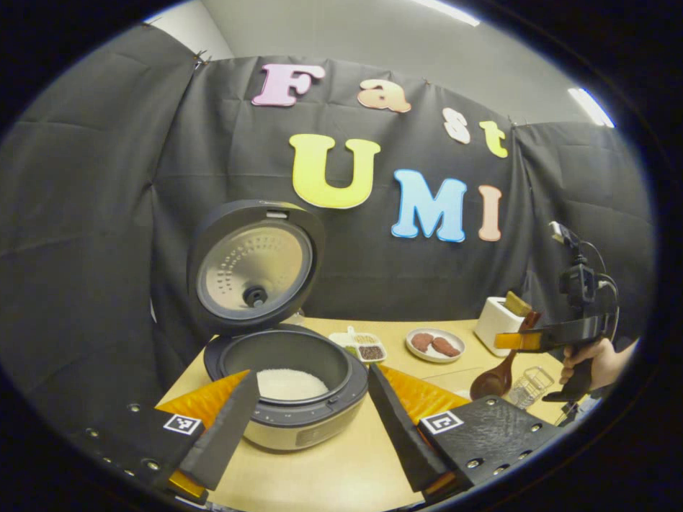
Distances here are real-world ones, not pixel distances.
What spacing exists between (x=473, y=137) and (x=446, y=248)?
717 millimetres

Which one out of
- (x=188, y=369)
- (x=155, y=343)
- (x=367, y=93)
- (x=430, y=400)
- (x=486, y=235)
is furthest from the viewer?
(x=486, y=235)

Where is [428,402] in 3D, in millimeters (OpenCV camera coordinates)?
(46, 81, 86)

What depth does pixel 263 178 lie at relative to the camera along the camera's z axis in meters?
0.78

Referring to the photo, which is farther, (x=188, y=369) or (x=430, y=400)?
(x=188, y=369)

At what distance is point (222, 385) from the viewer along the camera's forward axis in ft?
0.34

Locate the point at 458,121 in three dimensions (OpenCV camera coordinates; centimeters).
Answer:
(64.1, -79.3, 89.2)

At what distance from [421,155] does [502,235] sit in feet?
2.26

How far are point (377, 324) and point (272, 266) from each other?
24.18 inches

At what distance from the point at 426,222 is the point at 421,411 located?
959 millimetres

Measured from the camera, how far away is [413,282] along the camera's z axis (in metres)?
0.98

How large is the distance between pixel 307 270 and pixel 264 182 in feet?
1.72

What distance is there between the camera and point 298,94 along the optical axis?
2.403 ft

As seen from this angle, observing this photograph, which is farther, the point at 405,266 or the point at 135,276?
the point at 405,266

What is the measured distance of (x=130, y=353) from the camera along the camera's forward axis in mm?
473

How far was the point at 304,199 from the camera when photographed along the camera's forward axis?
0.82m

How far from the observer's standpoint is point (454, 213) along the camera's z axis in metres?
0.97

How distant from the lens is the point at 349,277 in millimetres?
910

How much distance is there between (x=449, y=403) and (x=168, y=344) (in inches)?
43.53

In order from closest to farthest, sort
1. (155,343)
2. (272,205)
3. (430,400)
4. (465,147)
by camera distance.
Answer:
(430,400) < (272,205) < (155,343) < (465,147)

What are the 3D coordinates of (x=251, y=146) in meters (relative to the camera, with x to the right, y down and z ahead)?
(-0.328, -0.482, 0.741)

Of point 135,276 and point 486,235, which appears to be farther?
point 486,235

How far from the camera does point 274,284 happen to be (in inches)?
16.58
